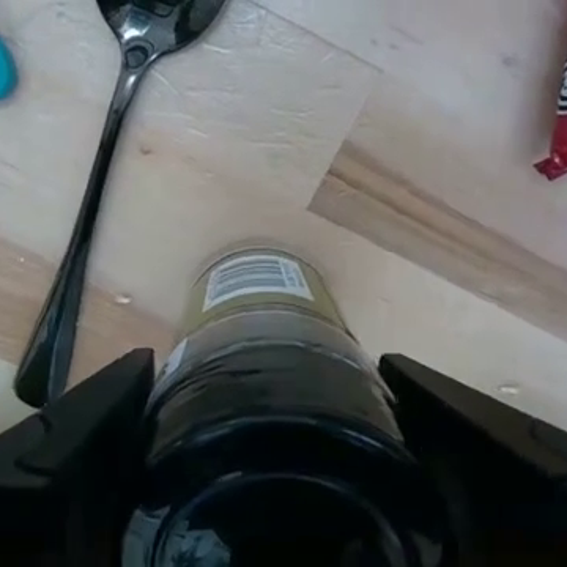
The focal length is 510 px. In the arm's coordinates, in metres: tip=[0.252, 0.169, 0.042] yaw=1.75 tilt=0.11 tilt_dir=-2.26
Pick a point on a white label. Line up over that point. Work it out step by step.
White label: at (249, 274)
Where the gripper would land: (270, 373)
Gap right in the image ~ -0.006 m
Gap up in the image ~ 0.017 m
Image right, in the arm's axes = (cos(yaw), sin(yaw)) = (cos(1.75), sin(1.75)) = (-0.178, 0.984)
Image up, in the arm's axes = (-sin(yaw), cos(yaw)) = (-0.984, -0.178)
Move = gap right * image right + gap up * image up = -0.006 * (-0.178, 0.984) + 0.017 * (-0.984, -0.178) = (-0.016, -0.009) m
Goal = tip + move = (0.252, 0.169) + (-0.016, -0.009) = (0.236, 0.160) m
Distance to move = sqrt((-0.016)**2 + (-0.009)**2) = 0.018 m
Lined up before the move (within 0.02 m)? 0.018 < 0.02, so yes
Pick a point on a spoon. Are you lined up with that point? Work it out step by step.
Spoon: at (155, 25)
Where the gripper would land: (270, 373)
Gap right in the image ~ -0.033 m
Gap up in the image ~ 0.078 m
Image right, in the arm's axes = (cos(yaw), sin(yaw)) = (cos(1.75), sin(1.75)) = (-0.178, 0.984)
Image up, in the arm's axes = (-sin(yaw), cos(yaw)) = (-0.984, -0.178)
Move = gap right * image right + gap up * image up = -0.033 * (-0.178, 0.984) + 0.078 * (-0.984, -0.178) = (-0.071, -0.046) m
Goal = tip + move = (0.252, 0.169) + (-0.071, -0.046) = (0.181, 0.123) m
Distance to move = sqrt((-0.071)**2 + (-0.046)**2) = 0.085 m
Lined up (within 0.02 m)? 0.085 >= 0.02, so no
